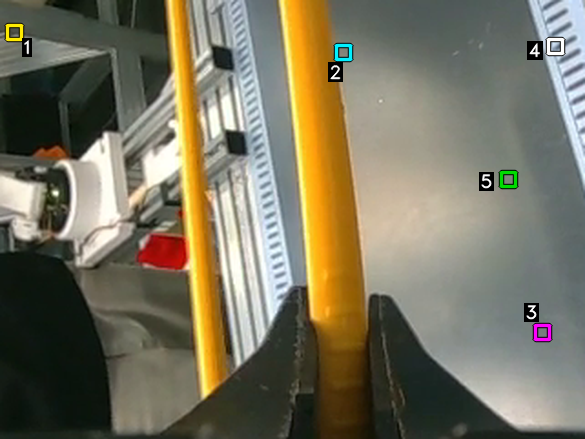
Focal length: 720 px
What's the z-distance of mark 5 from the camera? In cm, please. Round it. ~52cm.
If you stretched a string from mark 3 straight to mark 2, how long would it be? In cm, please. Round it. ~33cm.
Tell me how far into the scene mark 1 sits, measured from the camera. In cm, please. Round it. ~232cm.
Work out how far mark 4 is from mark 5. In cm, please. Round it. ~10cm.
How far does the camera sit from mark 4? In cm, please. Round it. ~49cm.
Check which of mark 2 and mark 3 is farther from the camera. Mark 2.
